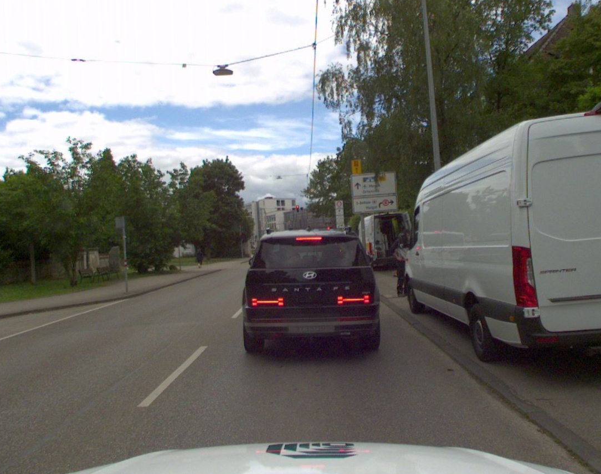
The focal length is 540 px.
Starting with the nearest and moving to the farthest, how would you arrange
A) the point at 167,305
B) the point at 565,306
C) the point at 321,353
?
the point at 565,306
the point at 321,353
the point at 167,305

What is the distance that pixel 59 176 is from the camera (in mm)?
24600

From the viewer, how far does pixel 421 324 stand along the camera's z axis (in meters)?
9.30

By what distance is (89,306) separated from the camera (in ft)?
56.1

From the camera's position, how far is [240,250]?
74.8 metres

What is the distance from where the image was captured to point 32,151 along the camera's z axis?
73.3 ft

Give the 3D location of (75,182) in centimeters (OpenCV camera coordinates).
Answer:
(-976, -231, 2336)

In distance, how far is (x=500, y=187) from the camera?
551 centimetres

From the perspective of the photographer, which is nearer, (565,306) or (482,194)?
(565,306)

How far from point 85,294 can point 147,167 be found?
13968mm

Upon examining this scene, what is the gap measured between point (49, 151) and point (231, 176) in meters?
38.9

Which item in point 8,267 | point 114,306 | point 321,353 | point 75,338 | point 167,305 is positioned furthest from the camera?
point 8,267

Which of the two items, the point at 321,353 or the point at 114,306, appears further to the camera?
the point at 114,306

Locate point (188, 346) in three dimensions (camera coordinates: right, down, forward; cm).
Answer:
(-170, 165, 816)

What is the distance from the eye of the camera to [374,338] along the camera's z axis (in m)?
7.44

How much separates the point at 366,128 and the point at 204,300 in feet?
47.6

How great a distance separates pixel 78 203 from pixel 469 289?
67.3 ft

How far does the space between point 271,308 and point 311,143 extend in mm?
19979

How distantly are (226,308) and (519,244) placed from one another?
8.66 metres

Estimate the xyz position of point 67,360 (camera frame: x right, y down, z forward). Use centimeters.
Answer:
(-330, 174, 762)

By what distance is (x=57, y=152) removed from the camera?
2272 cm

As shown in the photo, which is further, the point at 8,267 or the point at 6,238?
the point at 8,267

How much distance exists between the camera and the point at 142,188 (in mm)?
32534
